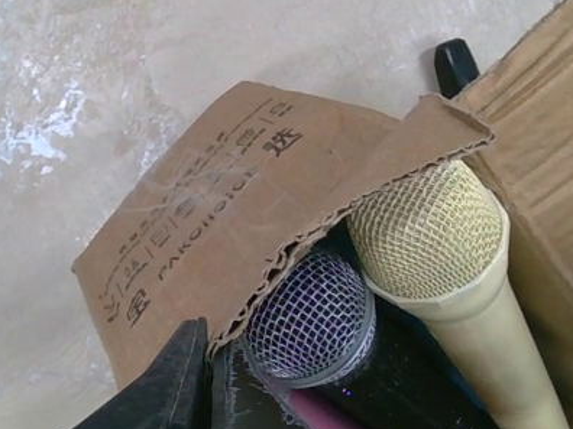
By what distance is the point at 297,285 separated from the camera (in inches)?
7.97

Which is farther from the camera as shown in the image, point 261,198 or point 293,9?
point 293,9

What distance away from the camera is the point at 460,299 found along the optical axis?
0.20m

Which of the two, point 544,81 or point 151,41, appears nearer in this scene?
point 544,81

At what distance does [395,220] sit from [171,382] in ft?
0.35

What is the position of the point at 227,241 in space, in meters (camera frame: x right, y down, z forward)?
(-0.016, 0.007, 0.163)

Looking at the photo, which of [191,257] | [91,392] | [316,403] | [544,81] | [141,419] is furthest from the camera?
[91,392]

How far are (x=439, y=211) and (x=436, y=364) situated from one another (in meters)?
0.10

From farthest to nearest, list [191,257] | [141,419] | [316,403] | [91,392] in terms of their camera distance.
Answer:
[91,392] > [316,403] > [191,257] > [141,419]

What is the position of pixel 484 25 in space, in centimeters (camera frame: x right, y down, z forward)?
(12.0, -11.5, 39.2)

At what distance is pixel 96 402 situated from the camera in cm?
40.7

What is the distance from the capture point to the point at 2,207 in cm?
38.4

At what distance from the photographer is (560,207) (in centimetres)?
21.3

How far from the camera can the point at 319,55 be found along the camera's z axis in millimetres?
387

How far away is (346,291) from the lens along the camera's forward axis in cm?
20.7

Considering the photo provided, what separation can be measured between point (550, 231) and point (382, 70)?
0.657 feet

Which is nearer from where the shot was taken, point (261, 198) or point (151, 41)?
point (261, 198)

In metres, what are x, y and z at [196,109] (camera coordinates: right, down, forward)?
(-0.057, -0.065, 0.386)

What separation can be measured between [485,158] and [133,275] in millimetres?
115

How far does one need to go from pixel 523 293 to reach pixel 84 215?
26.3 cm

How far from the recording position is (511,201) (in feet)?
0.69

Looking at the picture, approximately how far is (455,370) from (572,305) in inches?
2.19

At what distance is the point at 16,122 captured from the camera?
1.239 feet
